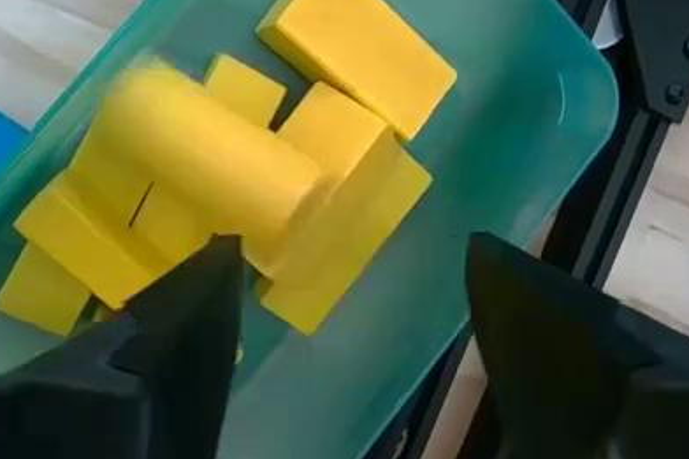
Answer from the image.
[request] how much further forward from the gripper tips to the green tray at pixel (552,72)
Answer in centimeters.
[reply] 9.1 centimeters.
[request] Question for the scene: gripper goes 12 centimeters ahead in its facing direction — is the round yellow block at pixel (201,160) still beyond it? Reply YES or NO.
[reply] NO.
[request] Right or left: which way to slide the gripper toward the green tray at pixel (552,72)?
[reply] Right.
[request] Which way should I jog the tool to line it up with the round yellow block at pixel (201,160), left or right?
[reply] Left.
